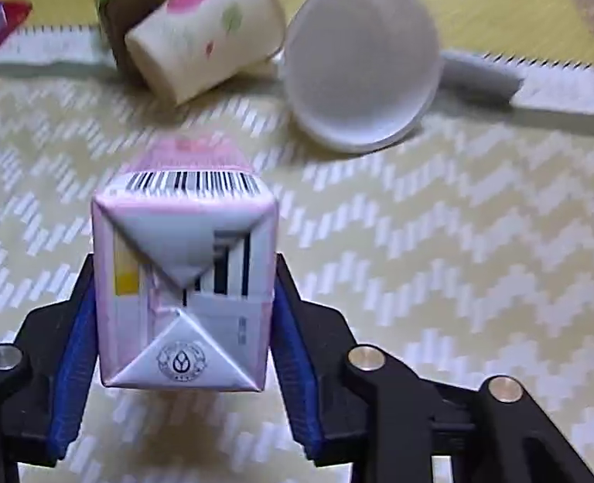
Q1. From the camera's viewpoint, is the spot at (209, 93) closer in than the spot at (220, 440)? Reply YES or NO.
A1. NO

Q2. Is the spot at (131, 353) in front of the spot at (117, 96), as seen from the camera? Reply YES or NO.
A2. YES

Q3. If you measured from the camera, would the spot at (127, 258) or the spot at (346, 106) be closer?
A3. the spot at (127, 258)

